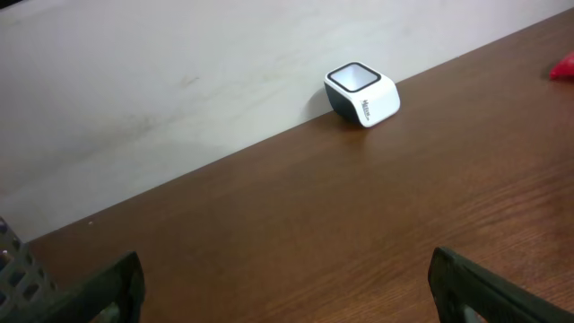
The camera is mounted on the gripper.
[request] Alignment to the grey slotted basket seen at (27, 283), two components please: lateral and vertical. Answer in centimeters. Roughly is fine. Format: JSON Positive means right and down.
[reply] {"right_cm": -28, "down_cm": 18}
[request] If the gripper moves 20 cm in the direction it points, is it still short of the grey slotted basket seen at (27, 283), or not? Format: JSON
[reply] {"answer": false}
